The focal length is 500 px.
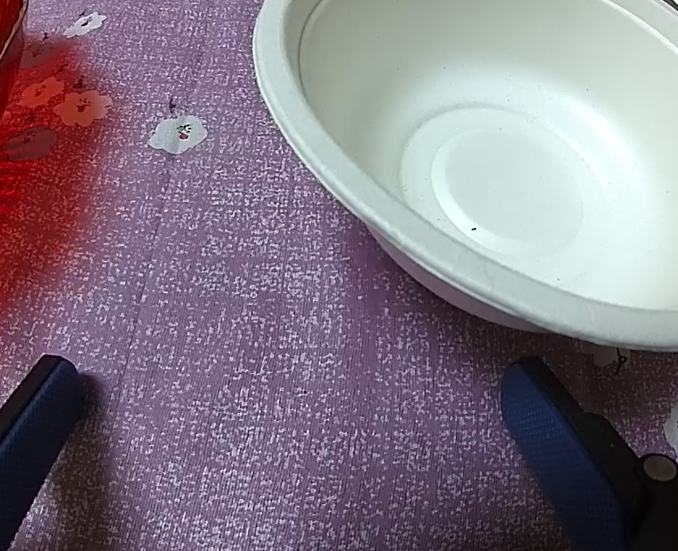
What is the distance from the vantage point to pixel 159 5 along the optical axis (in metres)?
0.190

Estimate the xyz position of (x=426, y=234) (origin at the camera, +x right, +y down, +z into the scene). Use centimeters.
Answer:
(1.3, -0.6, 7.4)

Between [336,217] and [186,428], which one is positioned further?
[336,217]

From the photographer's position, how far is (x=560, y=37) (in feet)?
0.493

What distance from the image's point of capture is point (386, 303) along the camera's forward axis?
0.128 m

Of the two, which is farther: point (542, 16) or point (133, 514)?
point (542, 16)

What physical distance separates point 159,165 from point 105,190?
0.019 m

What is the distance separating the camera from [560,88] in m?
0.158

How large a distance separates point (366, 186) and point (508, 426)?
2.80 inches

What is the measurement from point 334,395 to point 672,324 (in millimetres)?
74

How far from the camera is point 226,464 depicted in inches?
4.09

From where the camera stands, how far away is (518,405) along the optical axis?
0.348 feet

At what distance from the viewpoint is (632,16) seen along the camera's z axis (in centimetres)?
13.5

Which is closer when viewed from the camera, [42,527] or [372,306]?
[42,527]

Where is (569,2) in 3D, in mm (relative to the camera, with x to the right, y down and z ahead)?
(85, -93, 143)

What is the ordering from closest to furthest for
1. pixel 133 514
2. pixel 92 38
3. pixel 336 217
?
pixel 133 514 → pixel 336 217 → pixel 92 38

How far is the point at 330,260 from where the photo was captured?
13.2cm

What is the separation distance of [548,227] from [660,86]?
0.217 ft

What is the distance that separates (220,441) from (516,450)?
2.71 inches

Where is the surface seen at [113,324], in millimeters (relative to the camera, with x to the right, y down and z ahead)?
(-57, 14, 117)

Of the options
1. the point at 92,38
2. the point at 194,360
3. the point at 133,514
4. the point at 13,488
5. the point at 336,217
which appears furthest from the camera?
the point at 92,38

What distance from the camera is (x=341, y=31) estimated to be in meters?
0.126

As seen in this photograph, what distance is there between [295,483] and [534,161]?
4.77 inches
